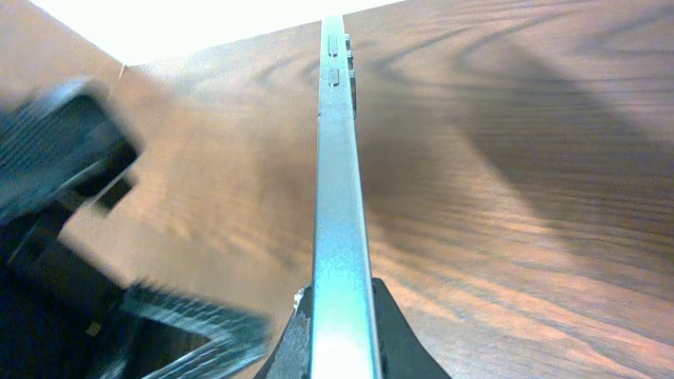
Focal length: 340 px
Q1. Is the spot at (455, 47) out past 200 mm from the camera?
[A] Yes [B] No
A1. A

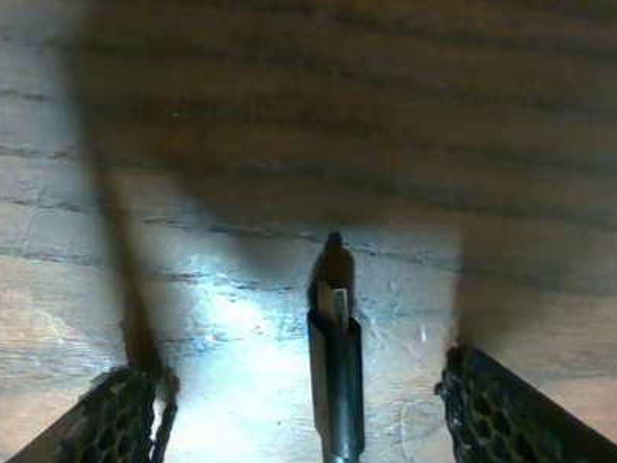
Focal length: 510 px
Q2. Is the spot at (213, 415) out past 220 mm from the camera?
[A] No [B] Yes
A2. A

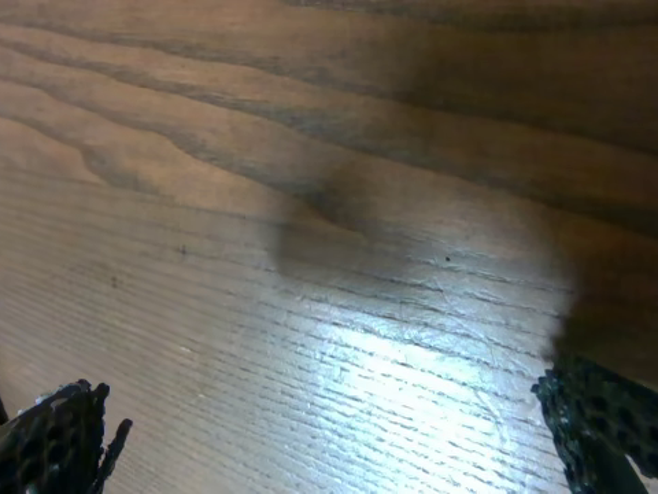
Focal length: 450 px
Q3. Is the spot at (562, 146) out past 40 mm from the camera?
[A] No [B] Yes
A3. B

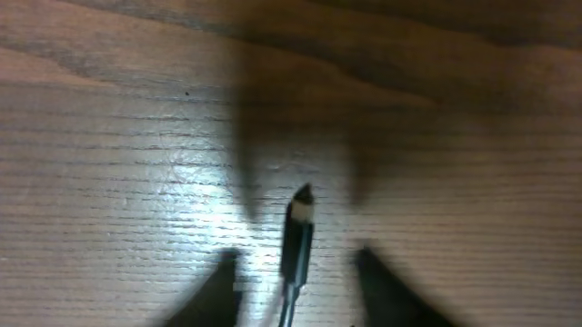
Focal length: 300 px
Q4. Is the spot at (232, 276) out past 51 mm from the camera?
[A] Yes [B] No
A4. A

